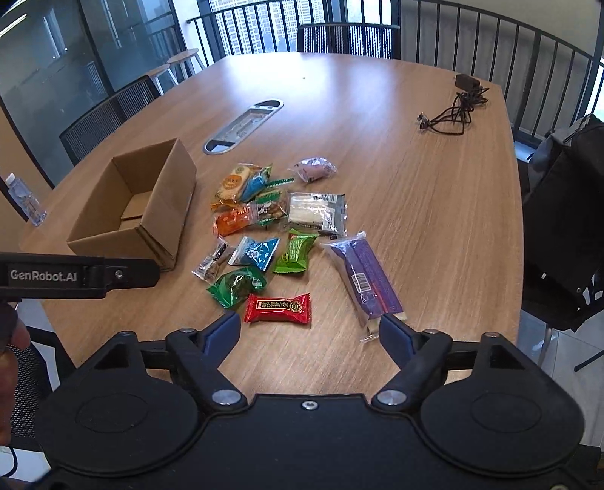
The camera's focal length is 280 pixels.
Which sits in front relative to the camera, the cardboard box or the green snack packet at <233, 286>?
green snack packet
